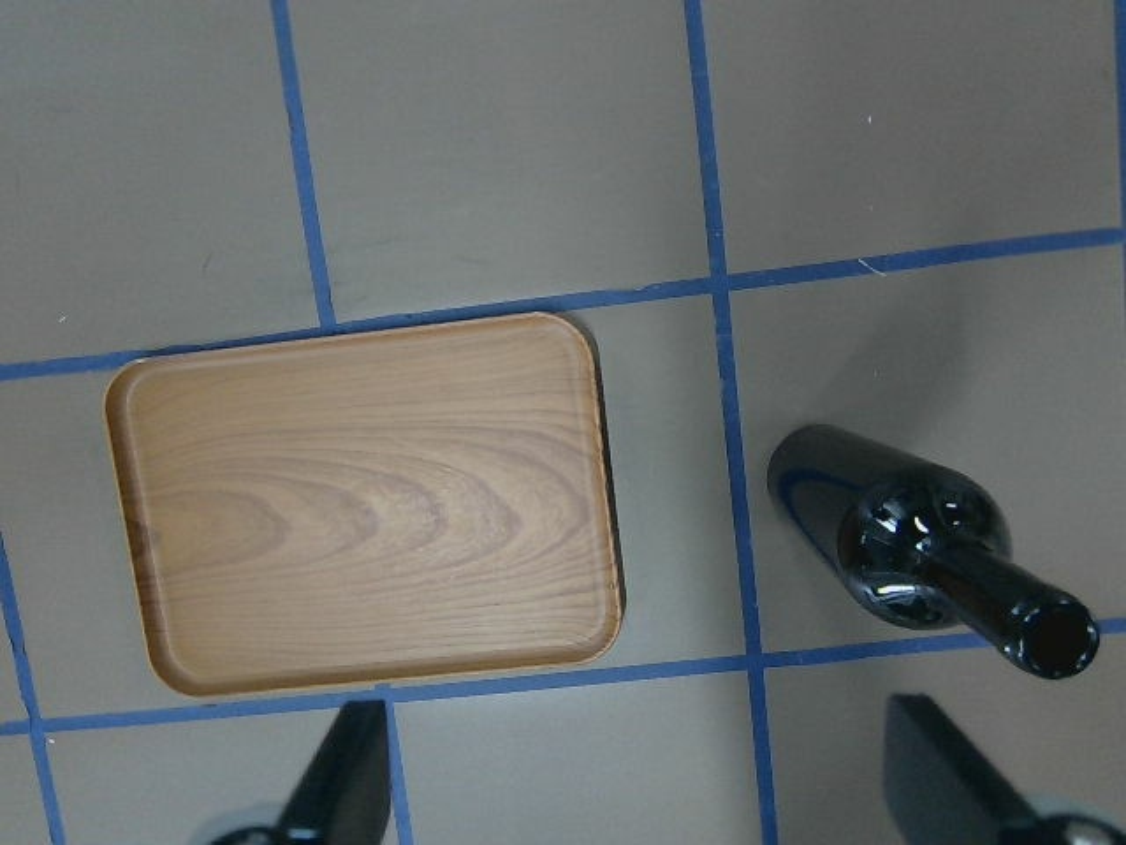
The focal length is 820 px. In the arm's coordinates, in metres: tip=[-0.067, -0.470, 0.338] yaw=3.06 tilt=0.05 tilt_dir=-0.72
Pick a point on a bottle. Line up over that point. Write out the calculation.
Bottle: pixel (912, 537)
Where the gripper would land: (615, 469)
Error right in the picture: about 0.117 m
Error up in the picture: about -0.004 m
Picture right, in the arm's axes = (cos(yaw), sin(yaw)) = (cos(3.06), sin(3.06)) = (-0.997, 0.082)
Picture up, in the arm's axes = (-sin(yaw), cos(yaw)) = (-0.082, -0.997)
Move = error right * picture right + error up * picture up = 0.117 * (-0.997, 0.082) + (-0.004) * (-0.082, -0.997) = (-0.116, 0.014) m
New position = tip + move = (-0.067, -0.470) + (-0.116, 0.014) = (-0.183, -0.456) m
Distance to move = sqrt((-0.116)^2 + 0.014^2) = 0.117 m
Already lined up (within 0.02 m)? 0.117 >= 0.02, so no
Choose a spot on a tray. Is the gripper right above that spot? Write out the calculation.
Tray: pixel (377, 506)
Where the gripper would land: (615, 469)
Error right in the picture: about -0.153 m
Error up in the picture: about -0.021 m
Picture right, in the arm's axes = (cos(yaw), sin(yaw)) = (cos(3.06), sin(3.06)) = (-0.997, 0.082)
Picture up, in the arm's axes = (-sin(yaw), cos(yaw)) = (-0.082, -0.997)
Move = error right * picture right + error up * picture up = -0.153 * (-0.997, 0.082) + (-0.021) * (-0.082, -0.997) = (0.154, 0.008) m
New position = tip + move = (-0.067, -0.470) + (0.154, 0.008) = (0.087, -0.462) m
Distance to move = sqrt(0.154^2 + 0.008^2) = 0.154 m
Lined up (within 0.02 m)? 0.154 >= 0.02, so no
